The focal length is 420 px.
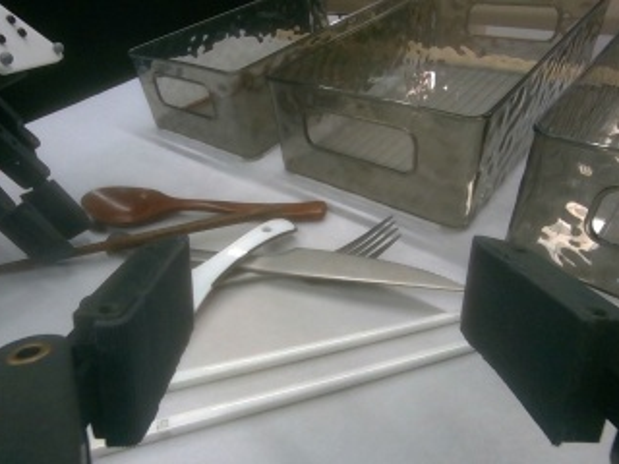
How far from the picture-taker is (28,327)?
0.238 meters

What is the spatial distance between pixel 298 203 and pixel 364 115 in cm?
7.4

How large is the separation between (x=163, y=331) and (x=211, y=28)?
448 mm

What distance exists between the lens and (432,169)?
0.802ft

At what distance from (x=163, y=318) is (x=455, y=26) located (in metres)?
0.467

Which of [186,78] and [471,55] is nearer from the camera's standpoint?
[186,78]

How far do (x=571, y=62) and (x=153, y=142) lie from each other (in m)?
0.360

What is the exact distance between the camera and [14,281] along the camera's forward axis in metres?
0.271

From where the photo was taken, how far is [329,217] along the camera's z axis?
288 millimetres

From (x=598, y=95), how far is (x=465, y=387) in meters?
0.225

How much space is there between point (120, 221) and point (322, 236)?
14.3cm

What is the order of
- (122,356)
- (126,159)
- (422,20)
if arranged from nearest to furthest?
(122,356)
(126,159)
(422,20)

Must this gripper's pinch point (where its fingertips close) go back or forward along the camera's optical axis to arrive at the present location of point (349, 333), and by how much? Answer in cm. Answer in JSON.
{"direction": "forward", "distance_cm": 10.3}

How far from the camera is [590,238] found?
0.202 metres

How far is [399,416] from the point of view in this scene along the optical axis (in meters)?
0.181

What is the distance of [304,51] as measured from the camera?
0.347 metres

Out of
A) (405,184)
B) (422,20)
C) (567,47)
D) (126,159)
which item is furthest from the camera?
(422,20)

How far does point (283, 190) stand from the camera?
31.9cm

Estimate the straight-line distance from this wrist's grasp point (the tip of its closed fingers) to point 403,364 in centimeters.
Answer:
11.0

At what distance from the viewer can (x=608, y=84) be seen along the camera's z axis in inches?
11.91

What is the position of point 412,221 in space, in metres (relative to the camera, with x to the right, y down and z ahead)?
(0.066, -0.007, 0.275)

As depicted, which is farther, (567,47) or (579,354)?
(567,47)

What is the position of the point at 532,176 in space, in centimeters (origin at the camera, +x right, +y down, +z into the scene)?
(10.6, -2.6, 20.4)

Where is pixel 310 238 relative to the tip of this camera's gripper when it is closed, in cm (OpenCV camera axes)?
(-0.3, -0.2, 16.1)

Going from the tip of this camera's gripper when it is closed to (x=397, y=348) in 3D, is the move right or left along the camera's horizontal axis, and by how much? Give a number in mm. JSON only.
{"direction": "right", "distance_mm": 39}

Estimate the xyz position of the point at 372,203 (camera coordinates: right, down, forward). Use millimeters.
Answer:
(43, -19, 294)

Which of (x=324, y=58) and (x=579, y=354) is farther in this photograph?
(x=324, y=58)
